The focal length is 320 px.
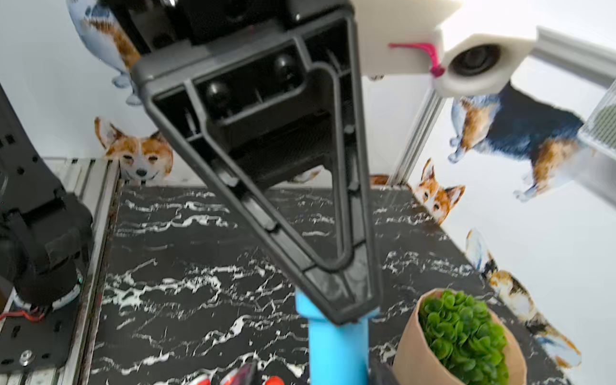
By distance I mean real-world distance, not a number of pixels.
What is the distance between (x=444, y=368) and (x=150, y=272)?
0.416 metres

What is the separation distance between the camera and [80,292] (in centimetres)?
43.2

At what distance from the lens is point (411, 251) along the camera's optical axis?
67.7 centimetres

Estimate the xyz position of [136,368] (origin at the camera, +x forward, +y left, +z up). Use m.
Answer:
(0.384, 0.203, -0.195)

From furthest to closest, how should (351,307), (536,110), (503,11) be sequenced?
(536,110) > (503,11) > (351,307)

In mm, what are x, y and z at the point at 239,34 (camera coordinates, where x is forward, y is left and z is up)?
(92, 20, 42)

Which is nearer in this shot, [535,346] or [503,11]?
[503,11]

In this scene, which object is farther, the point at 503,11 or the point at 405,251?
the point at 405,251

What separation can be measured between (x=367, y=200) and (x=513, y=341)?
1.390 ft

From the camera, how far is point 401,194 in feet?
2.772

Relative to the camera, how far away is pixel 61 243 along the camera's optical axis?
0.357 m

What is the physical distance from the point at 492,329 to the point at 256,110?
1.424 feet

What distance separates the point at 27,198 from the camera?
13.04 inches

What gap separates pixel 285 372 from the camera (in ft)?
1.383

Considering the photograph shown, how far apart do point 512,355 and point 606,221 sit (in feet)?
0.962

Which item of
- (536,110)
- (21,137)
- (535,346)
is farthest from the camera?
(536,110)

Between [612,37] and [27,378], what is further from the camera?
[612,37]

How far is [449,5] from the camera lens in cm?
11.7

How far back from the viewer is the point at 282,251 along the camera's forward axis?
8.9 centimetres

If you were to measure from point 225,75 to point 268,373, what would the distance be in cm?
41.1

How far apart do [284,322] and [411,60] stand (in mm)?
419

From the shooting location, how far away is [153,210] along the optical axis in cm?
58.7

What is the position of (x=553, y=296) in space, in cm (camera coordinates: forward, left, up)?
(57.5, -44.8, -17.8)
